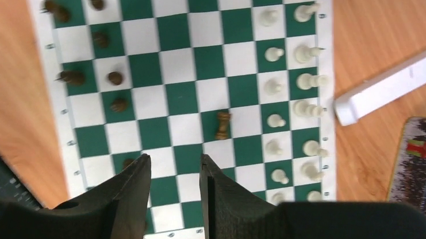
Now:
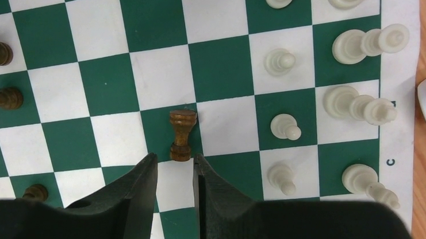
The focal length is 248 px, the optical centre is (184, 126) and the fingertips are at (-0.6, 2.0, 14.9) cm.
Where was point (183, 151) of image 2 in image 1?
[224, 134]
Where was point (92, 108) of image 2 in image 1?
[170, 111]
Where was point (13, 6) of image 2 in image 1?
[129, 52]
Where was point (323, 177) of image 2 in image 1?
[294, 147]
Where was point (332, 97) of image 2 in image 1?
[297, 105]
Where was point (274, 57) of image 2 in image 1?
[270, 85]
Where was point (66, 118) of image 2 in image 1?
[153, 117]
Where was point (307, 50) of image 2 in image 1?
[285, 82]
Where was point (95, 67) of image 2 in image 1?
[174, 88]
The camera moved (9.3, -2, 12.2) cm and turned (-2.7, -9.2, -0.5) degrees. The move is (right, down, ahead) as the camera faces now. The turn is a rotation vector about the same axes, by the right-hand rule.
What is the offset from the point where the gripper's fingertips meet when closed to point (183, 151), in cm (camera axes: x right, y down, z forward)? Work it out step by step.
Match in image 1: (224, 134)
Lens distortion: small
With the camera's turn undone = (224, 134) rotated by (2.7, 9.2, 0.5) degrees = (266, 123)
Shift in x = 266 - 183 = 83 px
Pixels from centre = 266 - 184 = 82 px
Depth = (focal length * move right - pixels from centre * move ahead) / shift = (248 * 9.3 - 82 * 12.2) / 83 = (2306.4 - 1000.4) / 83 = 1306 / 83 = 15.7 cm
Right of the camera = (x - centre x) * depth / focal length = (183 - 184) * 15.7 / 248 = -0.1 cm
Down from the camera = (y - centre y) * depth / focal length = (151 - 126) * 15.7 / 248 = 1.6 cm
From the fingertips = (right, down, depth) - fingertips = (-0.1, 1.6, 15.7) - (-0.6, 2.0, 14.9) = (0.5, -0.4, 0.8) cm
Between the fingers? maybe
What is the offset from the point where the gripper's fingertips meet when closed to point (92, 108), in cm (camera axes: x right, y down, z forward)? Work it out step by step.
Match in image 1: (170, 111)
Lens distortion: small
With the camera's turn undone = (170, 111) rotated by (2.7, 9.2, 0.5) degrees = (210, 99)
Shift in x = 210 - 92 = 118 px
Pixels from centre = 210 - 184 = 26 px
Depth = (focal length * move right - pixels from centre * move ahead) / shift = (248 * 9.3 - 26 * 12.2) / 118 = (2306.4 - 317.2) / 118 = 1989.2 / 118 = 16.9 cm
Right of the camera = (x - centre x) * depth / focal length = (92 - 184) * 16.9 / 248 = -6.3 cm
Down from the camera = (y - centre y) * depth / focal length = (108 - 126) * 16.9 / 248 = -1.2 cm
From the fingertips = (right, down, depth) - fingertips = (-6.3, -1.2, 16.9) - (-0.6, 2.0, 14.9) = (-5.7, -3.2, 2.0) cm
Between the fingers? no
